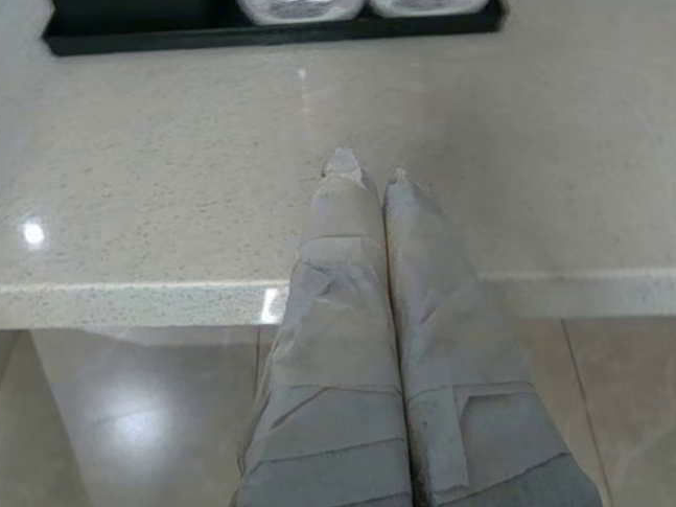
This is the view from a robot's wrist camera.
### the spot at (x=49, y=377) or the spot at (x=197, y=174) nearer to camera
the spot at (x=197, y=174)

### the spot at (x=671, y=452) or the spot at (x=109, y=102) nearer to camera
the spot at (x=109, y=102)

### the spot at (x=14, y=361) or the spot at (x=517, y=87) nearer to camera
the spot at (x=517, y=87)

